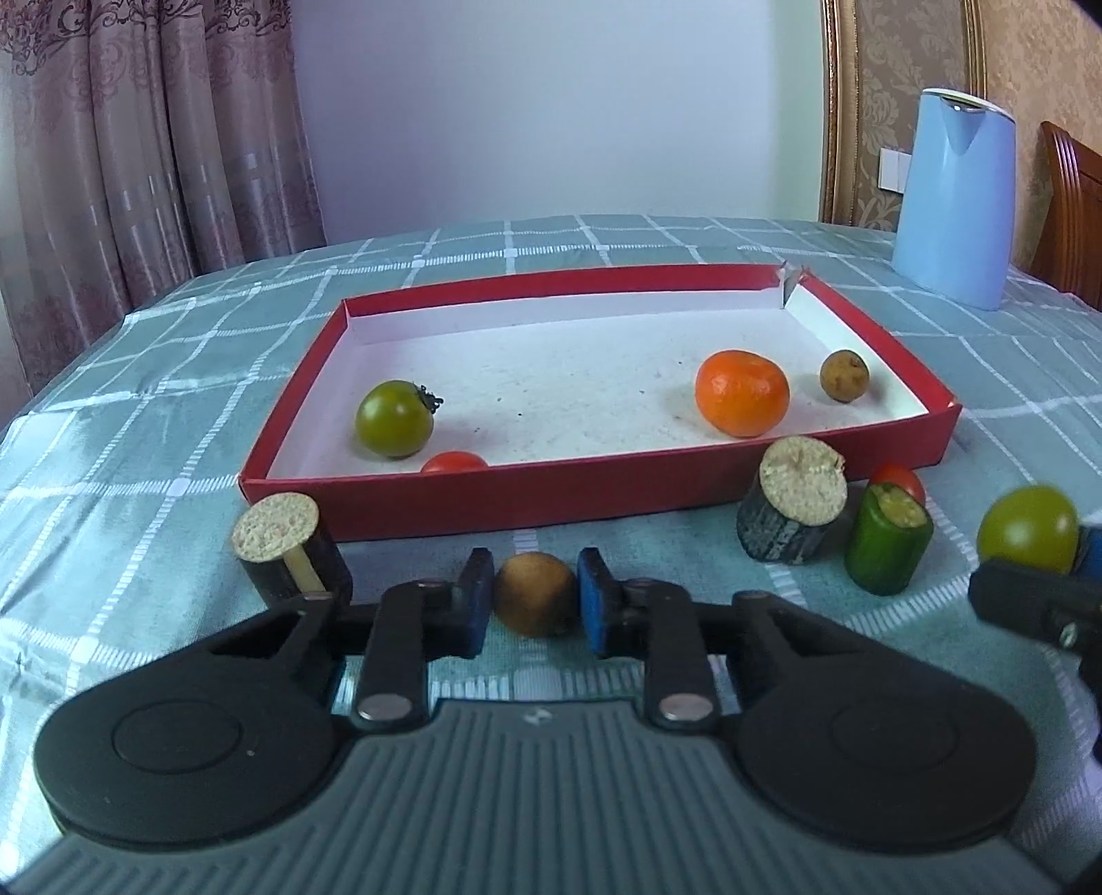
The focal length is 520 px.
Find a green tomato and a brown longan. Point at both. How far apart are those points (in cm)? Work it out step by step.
Green tomato: at (394, 418), depth ≈ 21.0 cm
Brown longan: at (844, 375), depth ≈ 23.1 cm
Gap across the image ≈ 22.0 cm
Depth gap = 23.1 − 21.0 = 2.1 cm
Total distance = √(gap across the image² + depth gap²) = √(22.0² + 2.1²) = 22.1 cm
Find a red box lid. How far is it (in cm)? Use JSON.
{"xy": [481, 496], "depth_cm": 17.4}
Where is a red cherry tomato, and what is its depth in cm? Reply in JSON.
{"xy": [897, 482], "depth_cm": 16.1}
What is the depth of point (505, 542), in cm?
18.4
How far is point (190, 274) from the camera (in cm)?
81.1
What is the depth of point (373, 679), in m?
0.065
